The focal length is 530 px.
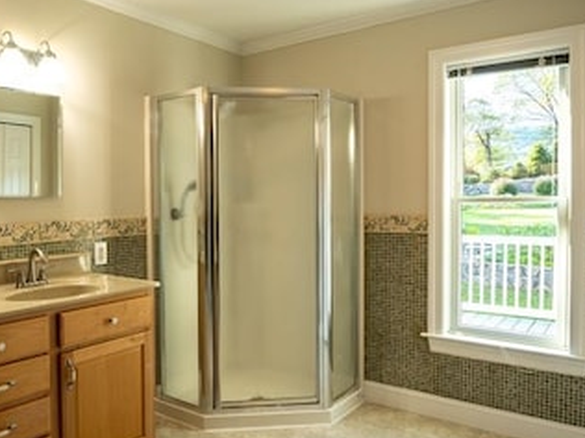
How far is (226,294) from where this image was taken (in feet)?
10.2

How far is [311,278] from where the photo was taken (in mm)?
3215

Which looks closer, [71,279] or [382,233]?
[71,279]

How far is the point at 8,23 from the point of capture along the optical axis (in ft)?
7.95

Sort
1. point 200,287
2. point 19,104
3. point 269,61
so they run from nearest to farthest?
1. point 19,104
2. point 200,287
3. point 269,61

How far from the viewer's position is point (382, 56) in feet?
11.2

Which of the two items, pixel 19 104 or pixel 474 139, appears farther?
pixel 474 139

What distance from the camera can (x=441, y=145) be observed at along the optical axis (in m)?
3.22

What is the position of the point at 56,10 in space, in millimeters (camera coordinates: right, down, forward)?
(-1230, -1086, 2642)

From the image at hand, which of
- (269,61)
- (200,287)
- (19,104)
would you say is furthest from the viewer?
(269,61)

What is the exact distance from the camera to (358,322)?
3461 mm

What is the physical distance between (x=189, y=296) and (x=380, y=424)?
131 centimetres

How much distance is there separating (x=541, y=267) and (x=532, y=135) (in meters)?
0.70

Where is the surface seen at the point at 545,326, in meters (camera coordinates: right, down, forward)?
(1.34, 0.59, 3.12)

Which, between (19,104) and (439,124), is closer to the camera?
(19,104)

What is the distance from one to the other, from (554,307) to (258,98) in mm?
1956

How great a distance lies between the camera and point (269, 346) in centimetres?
328

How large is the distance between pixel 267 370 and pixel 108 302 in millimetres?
1321

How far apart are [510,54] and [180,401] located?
2649mm

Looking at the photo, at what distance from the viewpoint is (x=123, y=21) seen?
3026mm

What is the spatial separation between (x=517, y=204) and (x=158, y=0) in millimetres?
2303

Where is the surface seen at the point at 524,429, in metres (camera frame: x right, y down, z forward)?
(1.20, 1.12, 3.02)

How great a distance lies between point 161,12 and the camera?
3.20m
